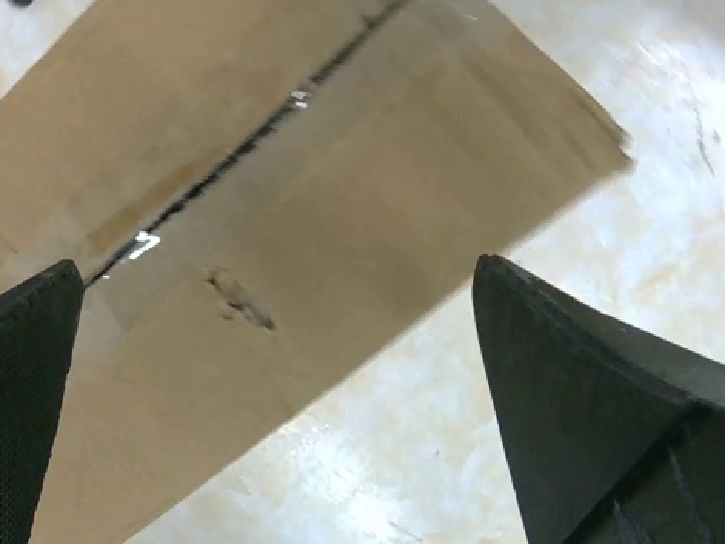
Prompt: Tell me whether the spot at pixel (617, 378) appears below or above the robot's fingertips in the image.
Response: below

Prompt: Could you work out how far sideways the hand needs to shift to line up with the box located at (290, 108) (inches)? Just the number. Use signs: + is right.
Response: 0.1

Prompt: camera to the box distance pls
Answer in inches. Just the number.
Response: 7.9

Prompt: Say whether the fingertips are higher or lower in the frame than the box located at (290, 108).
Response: lower

